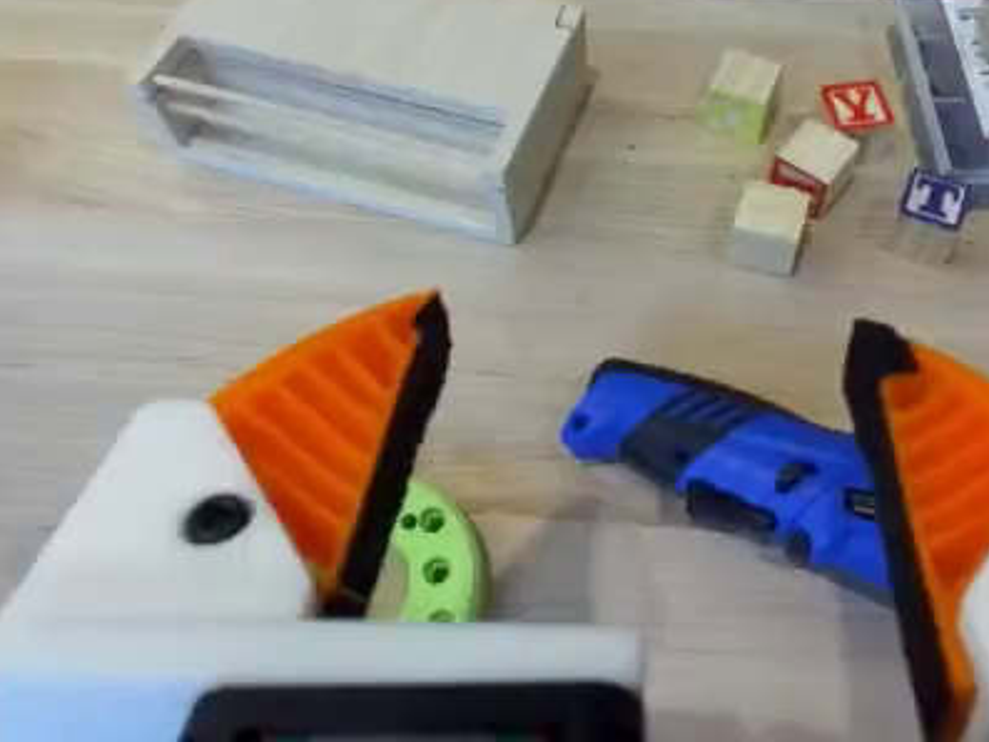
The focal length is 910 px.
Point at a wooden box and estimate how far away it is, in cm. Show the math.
Pixel: (352, 78)
Edges: (168, 30), (569, 132)
Apparent size = sqrt((569 - 168)^2 + (132 - 30)^2) = 414 px
True size ≈ 19.3 cm
Distance from the camera = focal length * true size / apparent size = 910 * 19.3 / 414 = 42.4 cm
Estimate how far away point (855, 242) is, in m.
0.434
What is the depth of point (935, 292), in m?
0.420
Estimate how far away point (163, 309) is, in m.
0.411
